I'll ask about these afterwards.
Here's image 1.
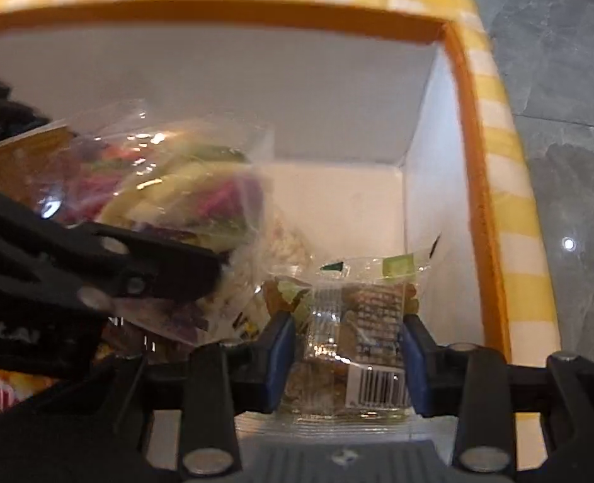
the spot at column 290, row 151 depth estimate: 27.6 centimetres
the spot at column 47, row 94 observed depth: 24.2 centimetres
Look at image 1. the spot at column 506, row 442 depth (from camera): 6.0 centimetres
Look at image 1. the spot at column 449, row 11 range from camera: 36.1 centimetres
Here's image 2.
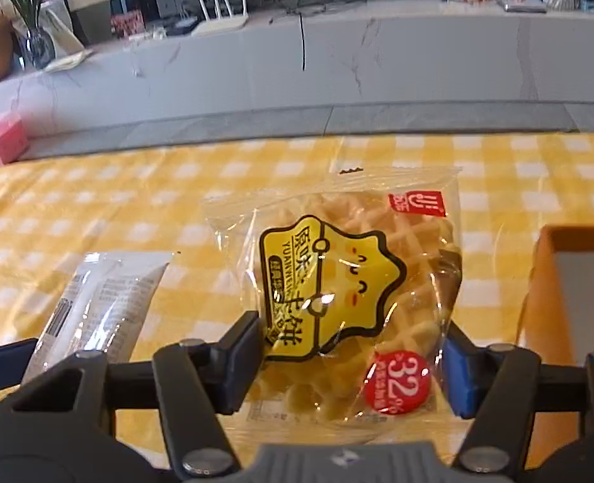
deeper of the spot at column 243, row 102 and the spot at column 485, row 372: the spot at column 243, row 102
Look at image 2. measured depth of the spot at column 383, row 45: 135.5 centimetres
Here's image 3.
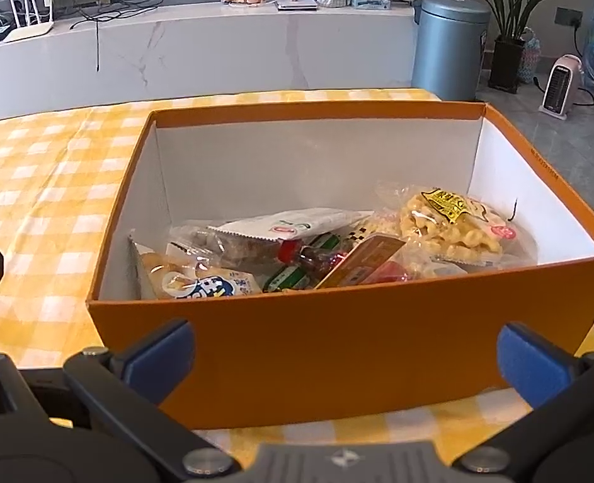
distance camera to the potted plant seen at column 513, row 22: 161.2 centimetres
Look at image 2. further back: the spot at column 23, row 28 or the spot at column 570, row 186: the spot at column 23, row 28
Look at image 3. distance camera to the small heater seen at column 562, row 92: 151.5 centimetres
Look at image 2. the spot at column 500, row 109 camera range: 135.5 centimetres
